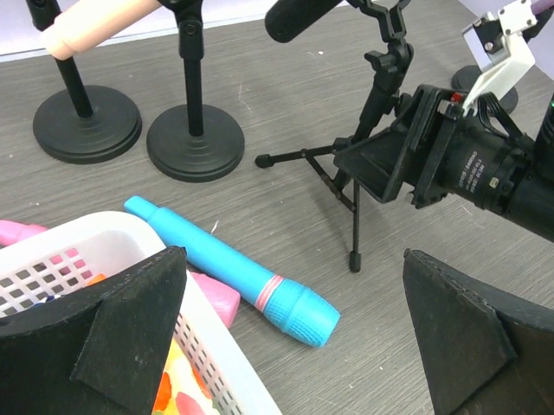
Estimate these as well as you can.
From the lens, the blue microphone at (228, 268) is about 34.1 cm away.
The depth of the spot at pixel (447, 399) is 10.2 cm.
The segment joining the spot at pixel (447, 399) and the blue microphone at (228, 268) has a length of 25.6 cm.
